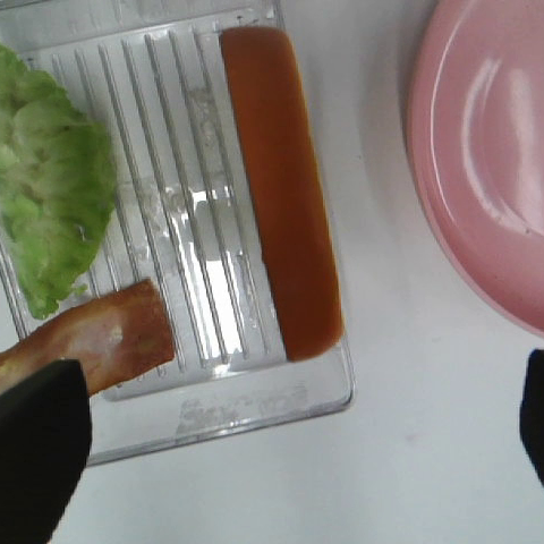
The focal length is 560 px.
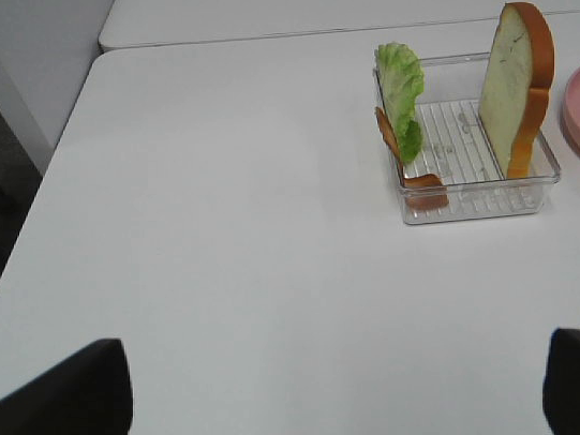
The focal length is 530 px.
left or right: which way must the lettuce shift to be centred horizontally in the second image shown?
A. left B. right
A.

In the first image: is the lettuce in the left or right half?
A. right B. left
B.

